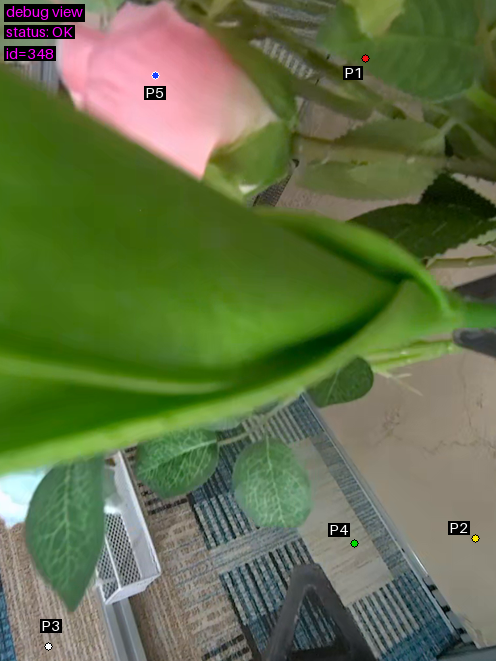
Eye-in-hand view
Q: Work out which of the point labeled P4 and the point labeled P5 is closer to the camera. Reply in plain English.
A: Between the point labeled P4 and the point labeled P5, the one that comes first in depth is the point labeled P5.
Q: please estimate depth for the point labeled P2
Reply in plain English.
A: Looking through the camera, the point labeled P2 is about 23.5 in away.
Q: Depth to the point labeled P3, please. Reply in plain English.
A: The picture puts the point labeled P3 at a depth of 21.2 in.
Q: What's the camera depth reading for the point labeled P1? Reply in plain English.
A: From the lens, the point labeled P1 is about 4.6 in away.
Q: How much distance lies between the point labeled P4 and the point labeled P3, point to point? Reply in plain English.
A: The actual distance between the point labeled P4 and the point labeled P3 is close to 17.6 in.
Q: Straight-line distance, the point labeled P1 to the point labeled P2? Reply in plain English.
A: The segment joining the point labeled P1 and the point labeled P2 has a length of 25.2 in.
